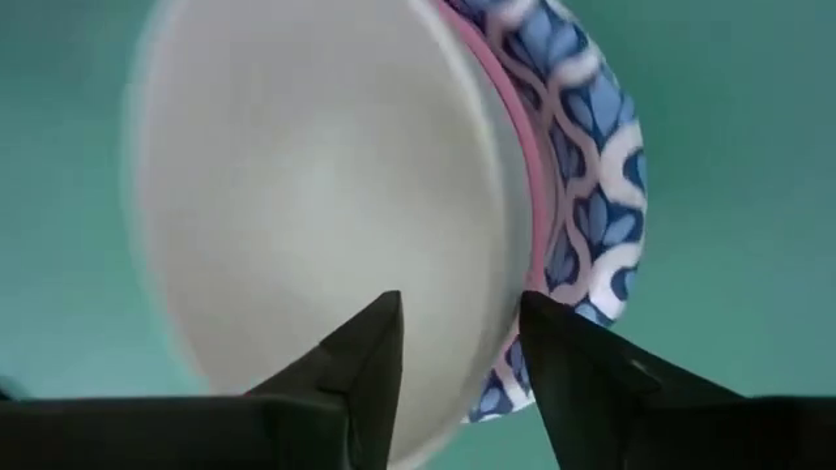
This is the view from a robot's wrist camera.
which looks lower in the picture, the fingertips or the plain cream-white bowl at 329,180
the fingertips

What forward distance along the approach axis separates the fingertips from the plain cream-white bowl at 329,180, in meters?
0.07 m

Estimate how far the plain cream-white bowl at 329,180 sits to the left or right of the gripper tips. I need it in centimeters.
left: 5 cm

